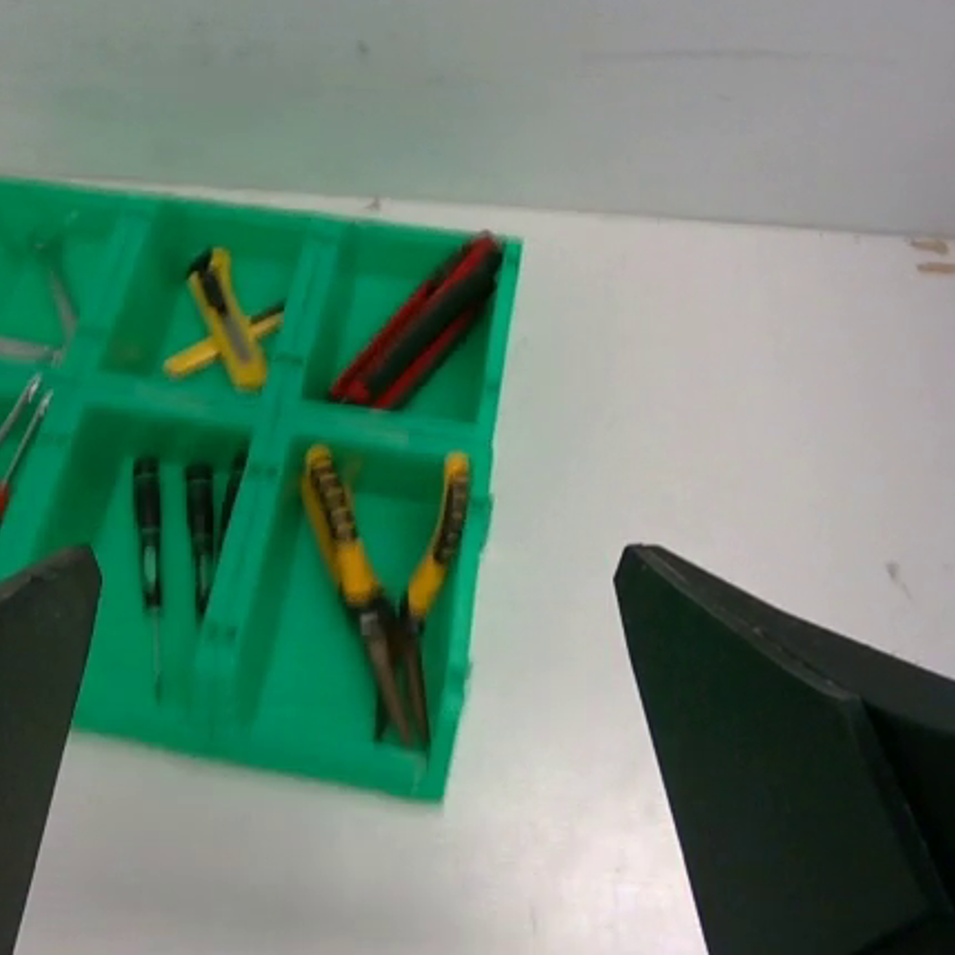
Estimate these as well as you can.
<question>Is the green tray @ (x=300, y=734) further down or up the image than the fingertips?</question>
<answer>down</answer>
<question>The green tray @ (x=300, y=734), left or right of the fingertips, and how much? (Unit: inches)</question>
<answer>left by 1.2 in</answer>
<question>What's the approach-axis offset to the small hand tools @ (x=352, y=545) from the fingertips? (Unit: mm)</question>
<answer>~181 mm</answer>
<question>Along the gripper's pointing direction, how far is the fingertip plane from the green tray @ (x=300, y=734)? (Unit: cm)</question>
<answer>~9.7 cm</answer>
